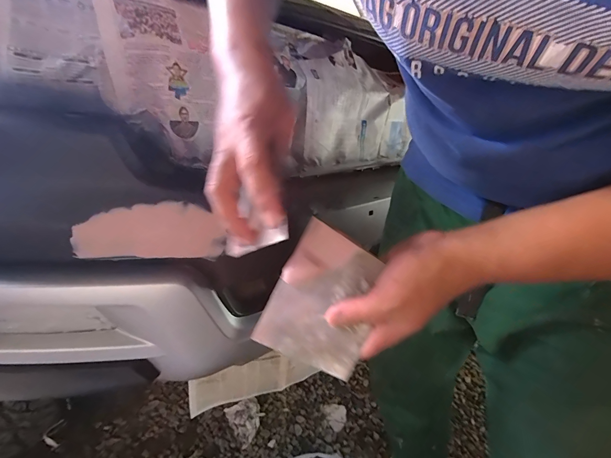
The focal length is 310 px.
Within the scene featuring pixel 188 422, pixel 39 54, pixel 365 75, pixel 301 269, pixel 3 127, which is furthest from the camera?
pixel 188 422

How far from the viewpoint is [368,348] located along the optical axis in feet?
0.874

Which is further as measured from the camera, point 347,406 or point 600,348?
point 347,406

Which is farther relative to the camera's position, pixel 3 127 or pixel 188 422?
pixel 188 422

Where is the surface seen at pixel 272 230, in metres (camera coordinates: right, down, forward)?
(-0.025, 0.001, 0.238)

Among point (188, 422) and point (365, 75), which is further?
point (188, 422)

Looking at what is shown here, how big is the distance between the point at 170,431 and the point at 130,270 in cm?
83.7

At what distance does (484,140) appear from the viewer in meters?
0.276

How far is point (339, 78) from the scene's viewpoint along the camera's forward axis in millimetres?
660

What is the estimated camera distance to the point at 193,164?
0.513 m

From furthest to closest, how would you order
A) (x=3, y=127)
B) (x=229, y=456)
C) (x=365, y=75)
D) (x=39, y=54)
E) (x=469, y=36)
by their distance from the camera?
(x=229, y=456) → (x=365, y=75) → (x=3, y=127) → (x=39, y=54) → (x=469, y=36)

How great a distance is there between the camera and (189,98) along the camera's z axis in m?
0.464

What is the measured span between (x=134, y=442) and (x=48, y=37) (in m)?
1.107

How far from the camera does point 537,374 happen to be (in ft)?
1.224

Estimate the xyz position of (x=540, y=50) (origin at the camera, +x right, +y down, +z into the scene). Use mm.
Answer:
(133, -101, 178)

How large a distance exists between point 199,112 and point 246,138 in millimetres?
290

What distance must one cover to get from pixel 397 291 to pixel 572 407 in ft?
0.961

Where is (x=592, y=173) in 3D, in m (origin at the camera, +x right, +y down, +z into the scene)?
(0.244, -0.047, 0.267)

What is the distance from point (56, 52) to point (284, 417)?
1.123m

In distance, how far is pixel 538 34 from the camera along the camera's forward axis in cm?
17.2

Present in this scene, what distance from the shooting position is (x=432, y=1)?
186mm

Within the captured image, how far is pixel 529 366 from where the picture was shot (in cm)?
38.1

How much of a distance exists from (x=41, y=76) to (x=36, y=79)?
1.1 centimetres
